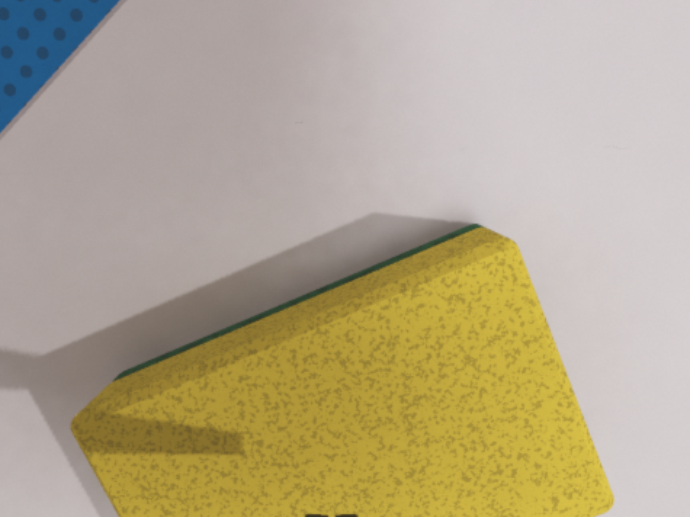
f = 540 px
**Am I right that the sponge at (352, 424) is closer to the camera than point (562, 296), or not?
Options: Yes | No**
Yes

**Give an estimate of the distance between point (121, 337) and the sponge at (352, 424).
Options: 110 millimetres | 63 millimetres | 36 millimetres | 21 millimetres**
63 millimetres

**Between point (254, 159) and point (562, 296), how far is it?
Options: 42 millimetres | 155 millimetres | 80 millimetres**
80 millimetres

